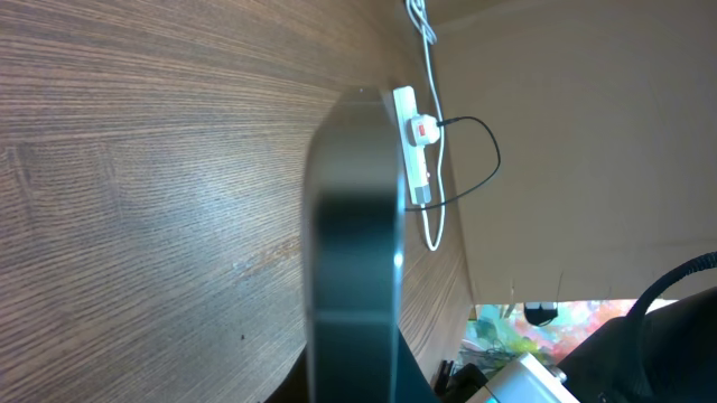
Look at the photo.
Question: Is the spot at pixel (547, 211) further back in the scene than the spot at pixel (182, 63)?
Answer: Yep

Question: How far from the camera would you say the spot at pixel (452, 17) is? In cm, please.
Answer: 90.1

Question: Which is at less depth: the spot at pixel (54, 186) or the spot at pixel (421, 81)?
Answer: spot at pixel (54, 186)

